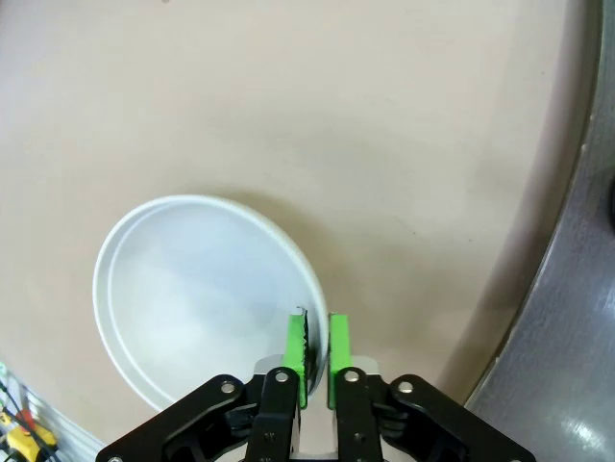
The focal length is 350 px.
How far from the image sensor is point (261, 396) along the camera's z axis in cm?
9.3

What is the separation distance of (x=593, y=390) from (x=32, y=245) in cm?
41.2

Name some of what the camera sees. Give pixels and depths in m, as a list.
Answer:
- tan table (336, 115): 0.160 m
- pale grey-blue bowl (197, 290): 0.174 m
- tray (577, 240): 0.151 m

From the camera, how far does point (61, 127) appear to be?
0.18 metres

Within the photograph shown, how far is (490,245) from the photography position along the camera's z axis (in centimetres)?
16.1

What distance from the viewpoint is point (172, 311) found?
17.7 cm

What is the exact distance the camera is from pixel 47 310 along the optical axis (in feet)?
0.69

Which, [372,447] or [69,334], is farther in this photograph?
[69,334]

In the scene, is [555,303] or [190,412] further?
[555,303]

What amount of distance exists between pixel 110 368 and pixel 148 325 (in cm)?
7.8

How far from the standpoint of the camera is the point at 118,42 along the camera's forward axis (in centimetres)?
16.5

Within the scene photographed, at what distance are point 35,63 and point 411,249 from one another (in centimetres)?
28.5

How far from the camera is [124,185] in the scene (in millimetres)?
181

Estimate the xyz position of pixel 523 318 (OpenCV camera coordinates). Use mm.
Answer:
(115, 43, 164)

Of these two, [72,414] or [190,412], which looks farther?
[72,414]

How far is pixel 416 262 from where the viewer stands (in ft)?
0.55

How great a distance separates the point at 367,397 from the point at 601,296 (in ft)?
0.55

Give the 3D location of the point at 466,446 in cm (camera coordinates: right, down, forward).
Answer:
(3.9, 5.2, 7.1)
